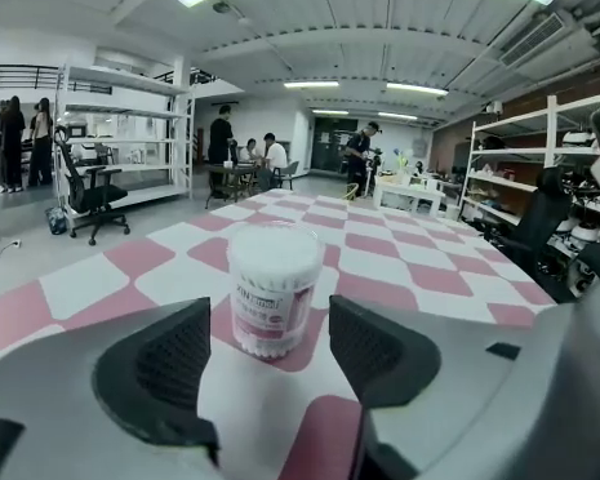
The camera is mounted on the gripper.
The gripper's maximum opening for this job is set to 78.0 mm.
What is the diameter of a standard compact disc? 120 mm (12 cm)
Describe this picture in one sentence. A gripper's two dark-padded fingers are on either side of a white plastic container on a pink and white checkered surface, with people, shelves and chairs in a large workshop-like room behind.
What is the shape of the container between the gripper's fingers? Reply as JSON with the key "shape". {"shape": "cylinder"}
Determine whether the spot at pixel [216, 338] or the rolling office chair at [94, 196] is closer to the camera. The spot at pixel [216, 338].
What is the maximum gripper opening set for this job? 78.0 mm
